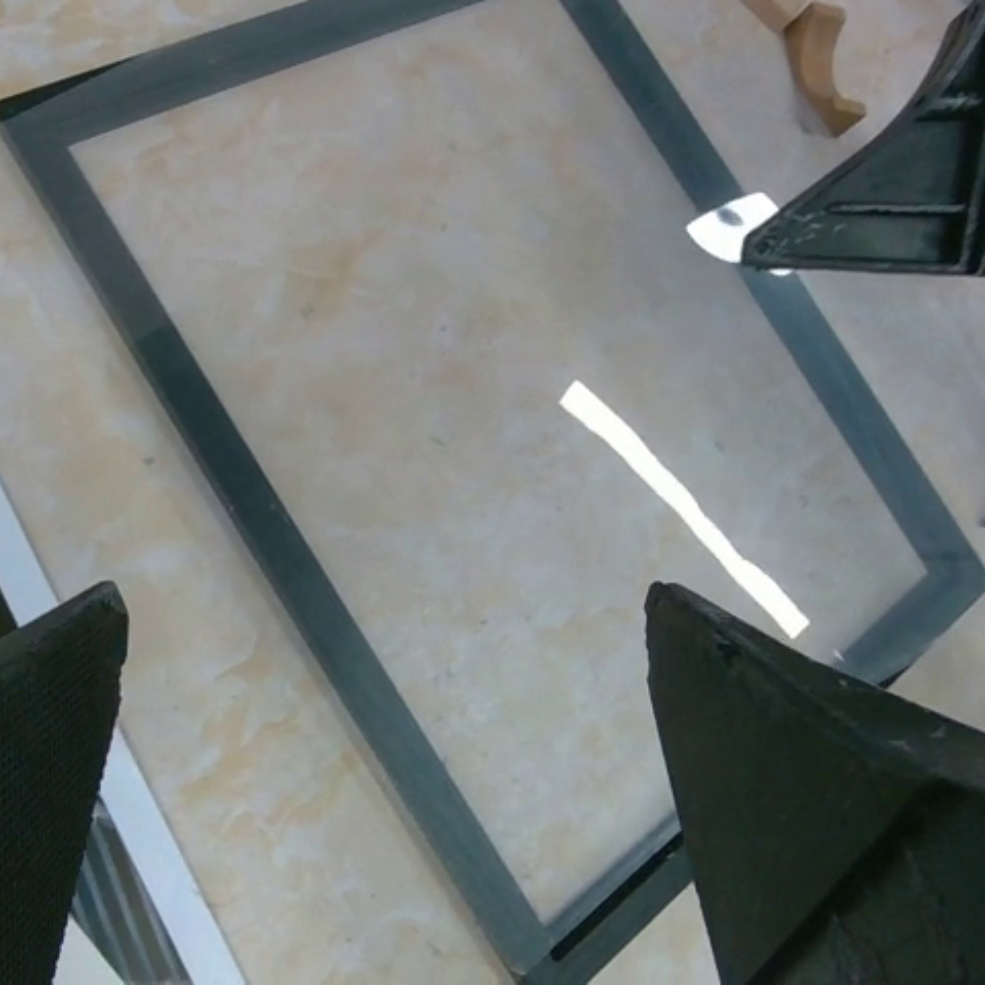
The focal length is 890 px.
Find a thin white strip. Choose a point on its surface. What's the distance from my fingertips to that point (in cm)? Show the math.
Where the fingertips would meet: at (386, 608), depth ≈ 14.9 cm
Thin white strip: at (579, 401), depth ≈ 44.0 cm
Forward = object depth - fingertip depth = 44.0 - 14.9 = 29.1 cm
Right of the fingertips ≈ 9.6 cm
Down from the fingertips ≈ -6.5 cm
Total distance = sqrt(forward^2 + right^2 + down^2) = sqrt(29.1^2 + 9.6^2 + (-6.5)^2) = 31.3 cm
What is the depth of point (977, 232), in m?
0.325
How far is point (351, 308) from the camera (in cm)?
41.3
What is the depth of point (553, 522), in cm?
41.9
